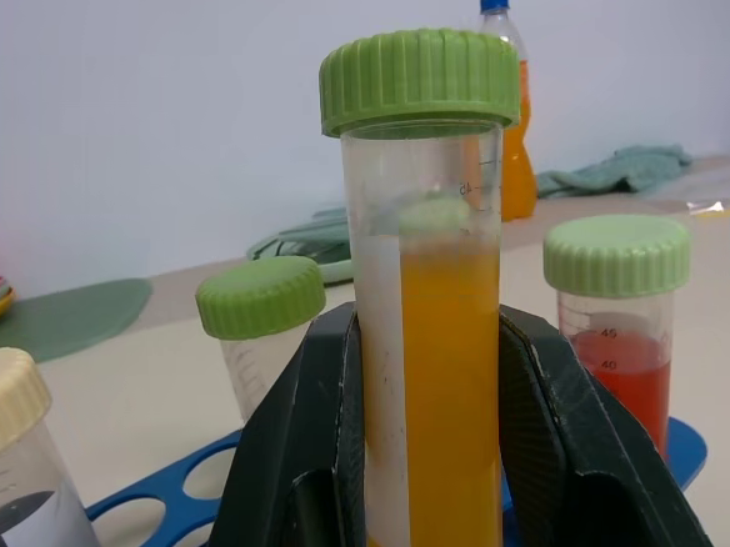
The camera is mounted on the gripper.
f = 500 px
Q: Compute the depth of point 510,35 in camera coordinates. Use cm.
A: It's roughly 53.1 centimeters from the lens.
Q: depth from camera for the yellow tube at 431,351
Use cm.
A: I'd estimate 8.2 centimeters.
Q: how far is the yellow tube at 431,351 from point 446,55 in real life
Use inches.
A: Straight line: 1.8 inches.
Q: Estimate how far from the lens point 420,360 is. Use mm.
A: I'd say 82 millimeters.
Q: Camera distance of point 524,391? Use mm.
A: It's about 75 millimeters away.
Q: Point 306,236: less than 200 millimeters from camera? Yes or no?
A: no
